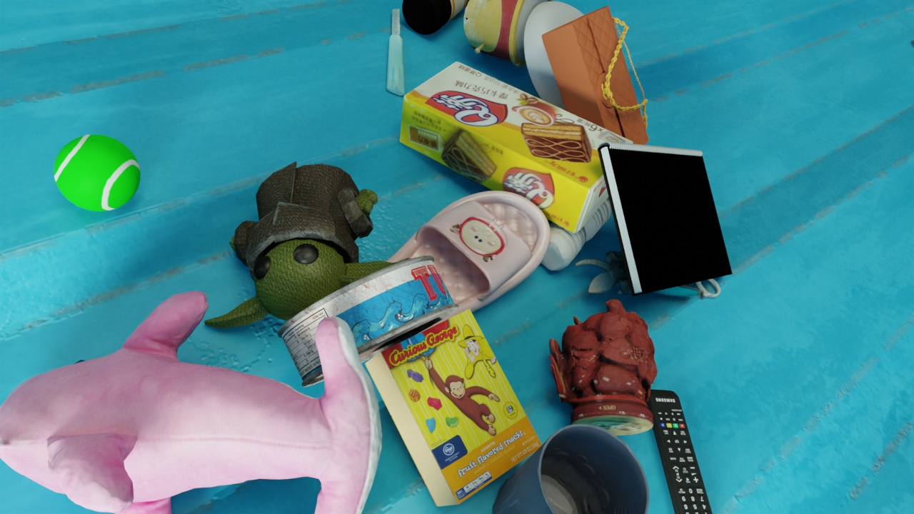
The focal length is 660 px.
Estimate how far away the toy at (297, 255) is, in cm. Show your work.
Edges: (204, 323), (370, 233)
Actual size: about 16.1 cm
Size in the image = sqrt((370 - 204)^2 + (323 - 233)^2) = 189 px
Depth = focal length * actual size / size in the image = 660 * 16.1 / 189 = 56.2 cm
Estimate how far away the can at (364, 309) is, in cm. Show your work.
Edges: (290, 356), (442, 279)
Actual size: about 12.9 cm
Size in the image = sqrt((442 - 290)^2 + (356 - 279)^2) = 170 px
Depth = focal length * actual size / size in the image = 660 * 12.9 / 170 = 50.1 cm
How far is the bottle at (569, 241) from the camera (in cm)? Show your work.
Edges: (609, 199), (547, 269)
Actual size: about 10.2 cm
Size in the image = sqrt((609 - 547)^2 + (269 - 199)^2) = 94 px
Depth = focal length * actual size / size in the image = 660 * 10.2 / 94 = 71.6 cm
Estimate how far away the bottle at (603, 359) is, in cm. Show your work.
Edges: (613, 298), (614, 434)
Actual size: about 12.2 cm
Size in the image = sqrt((614 - 613)^2 + (434 - 298)^2) = 136 px
Depth = focal length * actual size / size in the image = 660 * 12.2 / 136 = 59.2 cm
